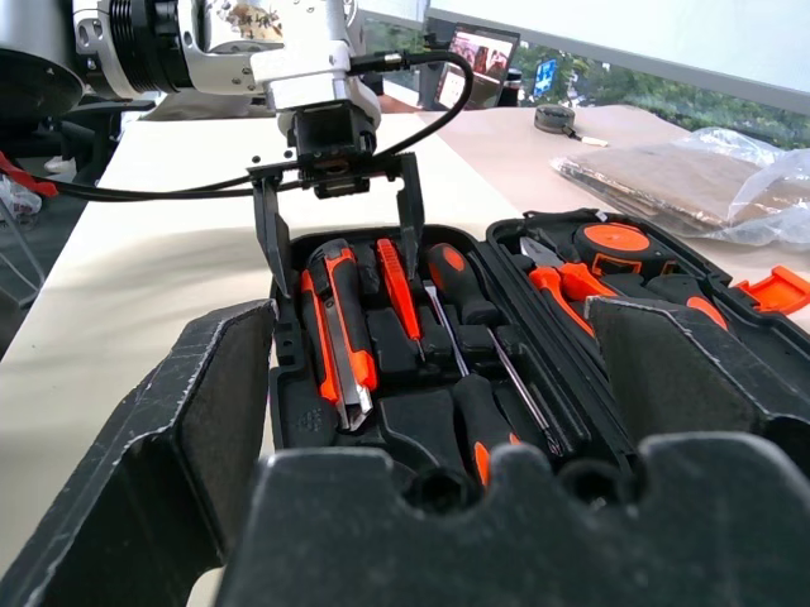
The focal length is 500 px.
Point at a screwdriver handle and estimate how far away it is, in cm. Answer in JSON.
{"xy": [453, 277], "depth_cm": 32.3}
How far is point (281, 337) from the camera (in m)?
0.259
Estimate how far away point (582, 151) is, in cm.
66.5
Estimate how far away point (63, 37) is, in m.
0.264
